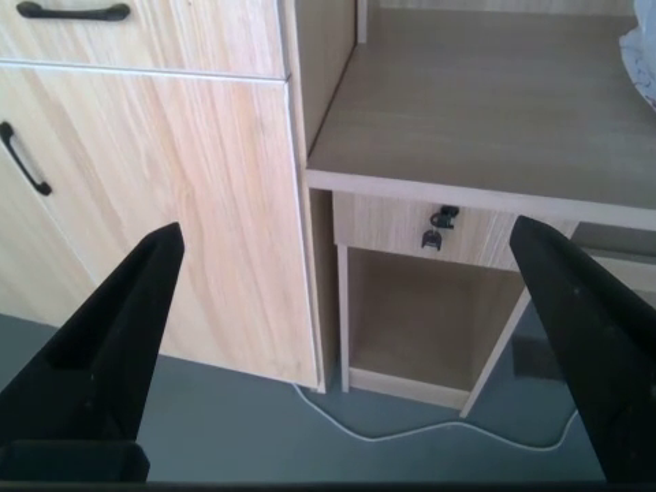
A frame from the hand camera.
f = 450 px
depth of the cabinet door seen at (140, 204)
0.655 m.

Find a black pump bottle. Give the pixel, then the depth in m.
No black pump bottle visible.

